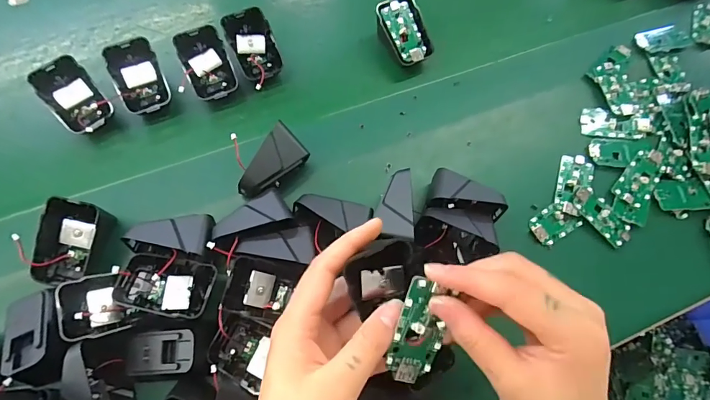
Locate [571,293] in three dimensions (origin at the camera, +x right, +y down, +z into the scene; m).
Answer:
(0.118, 0.051, 0.221)

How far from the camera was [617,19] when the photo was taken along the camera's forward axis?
18.82 inches

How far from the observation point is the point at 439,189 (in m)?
0.346

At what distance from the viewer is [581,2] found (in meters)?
0.486

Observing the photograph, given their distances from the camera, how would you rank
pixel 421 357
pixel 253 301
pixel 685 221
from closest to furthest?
pixel 421 357
pixel 253 301
pixel 685 221

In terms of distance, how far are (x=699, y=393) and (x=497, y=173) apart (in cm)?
59.1

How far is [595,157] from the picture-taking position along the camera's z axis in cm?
40.6

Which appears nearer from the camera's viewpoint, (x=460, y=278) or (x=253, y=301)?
(x=460, y=278)

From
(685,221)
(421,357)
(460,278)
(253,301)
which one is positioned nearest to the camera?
(460,278)

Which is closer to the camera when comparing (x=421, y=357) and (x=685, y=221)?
(x=421, y=357)

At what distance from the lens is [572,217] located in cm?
38.5

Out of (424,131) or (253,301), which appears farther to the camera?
(424,131)

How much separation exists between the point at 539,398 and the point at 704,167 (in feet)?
1.120

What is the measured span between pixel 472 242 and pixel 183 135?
0.302 metres

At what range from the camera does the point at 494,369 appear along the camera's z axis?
0.216m

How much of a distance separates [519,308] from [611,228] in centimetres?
24.0

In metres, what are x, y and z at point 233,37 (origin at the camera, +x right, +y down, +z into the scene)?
(-0.123, -0.165, 0.404)

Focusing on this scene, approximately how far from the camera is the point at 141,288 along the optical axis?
0.323 metres

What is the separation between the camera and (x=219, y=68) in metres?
0.409

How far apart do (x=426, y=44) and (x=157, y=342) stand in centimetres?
37.3

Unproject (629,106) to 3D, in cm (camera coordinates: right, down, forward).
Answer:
(28.7, -9.9, 42.1)

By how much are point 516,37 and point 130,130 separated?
45.0 cm

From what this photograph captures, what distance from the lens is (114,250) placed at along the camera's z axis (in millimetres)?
351
